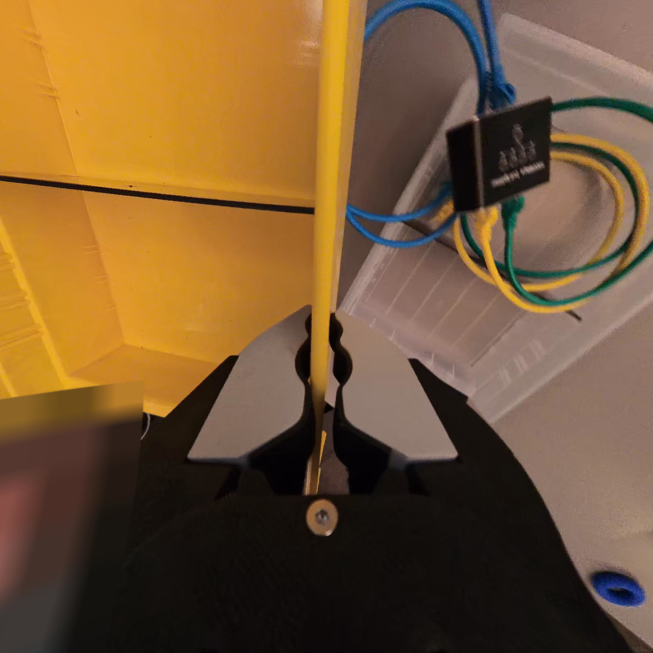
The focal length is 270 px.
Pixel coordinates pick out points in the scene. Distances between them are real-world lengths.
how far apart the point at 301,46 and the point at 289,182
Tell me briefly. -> Roughly 58 millimetres.
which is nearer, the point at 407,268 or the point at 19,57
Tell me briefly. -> Going with the point at 19,57.
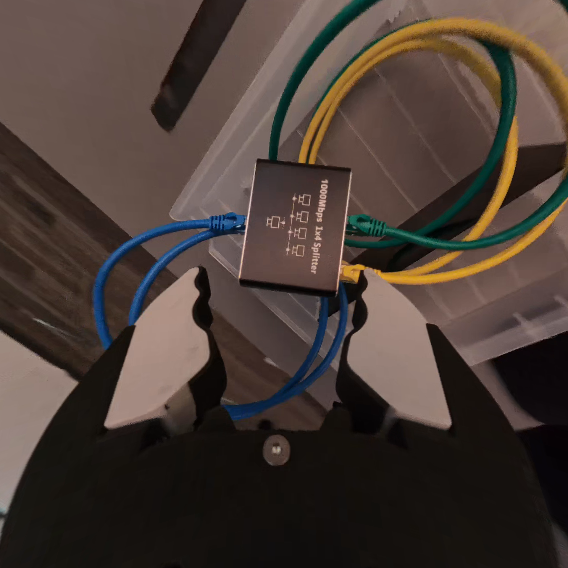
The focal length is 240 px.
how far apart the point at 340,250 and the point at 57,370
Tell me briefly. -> Roughly 2538 millimetres.
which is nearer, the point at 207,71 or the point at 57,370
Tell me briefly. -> Going with the point at 207,71.
